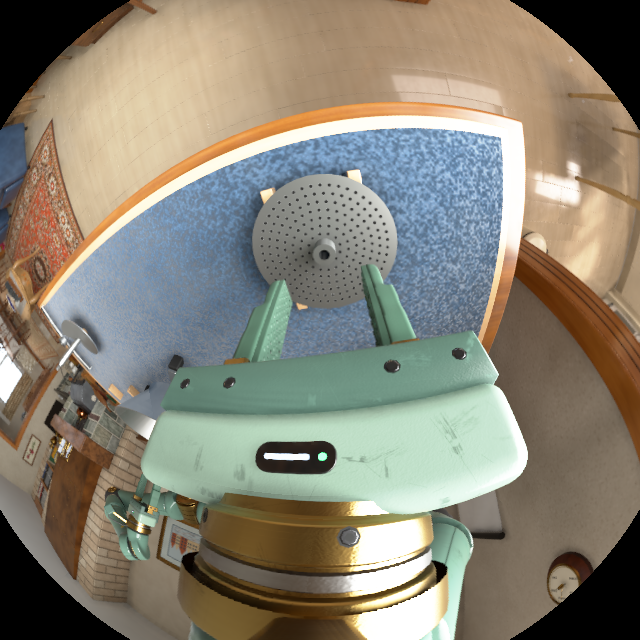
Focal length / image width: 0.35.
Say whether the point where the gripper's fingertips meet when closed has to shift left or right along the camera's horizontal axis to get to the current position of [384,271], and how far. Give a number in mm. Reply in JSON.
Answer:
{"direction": "right", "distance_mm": 55}

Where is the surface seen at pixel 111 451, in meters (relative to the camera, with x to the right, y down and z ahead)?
(-2.069, 1.305, 1.245)

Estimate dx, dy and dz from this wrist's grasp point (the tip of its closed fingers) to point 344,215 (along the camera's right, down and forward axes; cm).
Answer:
(1.6, -5.8, 1.2)

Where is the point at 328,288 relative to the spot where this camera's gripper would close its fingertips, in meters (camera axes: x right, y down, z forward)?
(0.005, -0.005, 0.056)

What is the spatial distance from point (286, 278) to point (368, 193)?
0.10 m

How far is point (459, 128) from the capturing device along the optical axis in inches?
4.49

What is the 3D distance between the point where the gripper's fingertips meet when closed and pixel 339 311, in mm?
93

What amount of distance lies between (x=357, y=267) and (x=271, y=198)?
94mm

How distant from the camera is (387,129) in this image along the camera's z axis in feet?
0.41

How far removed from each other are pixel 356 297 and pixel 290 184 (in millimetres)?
118

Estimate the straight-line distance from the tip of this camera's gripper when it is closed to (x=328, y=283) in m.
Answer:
0.05

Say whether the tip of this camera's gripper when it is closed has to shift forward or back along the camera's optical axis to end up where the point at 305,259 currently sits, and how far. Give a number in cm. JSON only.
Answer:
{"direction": "forward", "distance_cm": 3.8}

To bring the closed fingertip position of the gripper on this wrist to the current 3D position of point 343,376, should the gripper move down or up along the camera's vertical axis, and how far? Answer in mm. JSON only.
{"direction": "down", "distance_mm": 39}

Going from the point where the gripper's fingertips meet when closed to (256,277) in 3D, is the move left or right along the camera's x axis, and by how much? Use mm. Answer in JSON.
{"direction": "left", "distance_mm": 67}

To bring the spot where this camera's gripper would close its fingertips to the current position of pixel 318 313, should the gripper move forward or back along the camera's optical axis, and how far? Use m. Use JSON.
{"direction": "forward", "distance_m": 0.093}

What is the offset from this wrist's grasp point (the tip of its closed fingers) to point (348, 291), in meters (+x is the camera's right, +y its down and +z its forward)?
(0.023, -0.003, 0.057)

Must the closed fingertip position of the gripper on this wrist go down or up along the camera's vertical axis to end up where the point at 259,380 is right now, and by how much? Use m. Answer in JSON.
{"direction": "down", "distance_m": 0.042}

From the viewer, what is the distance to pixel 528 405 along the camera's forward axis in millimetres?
495

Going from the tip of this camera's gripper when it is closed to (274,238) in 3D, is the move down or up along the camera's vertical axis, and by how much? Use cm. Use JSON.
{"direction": "up", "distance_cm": 4.4}

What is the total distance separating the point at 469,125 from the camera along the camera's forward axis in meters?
0.11
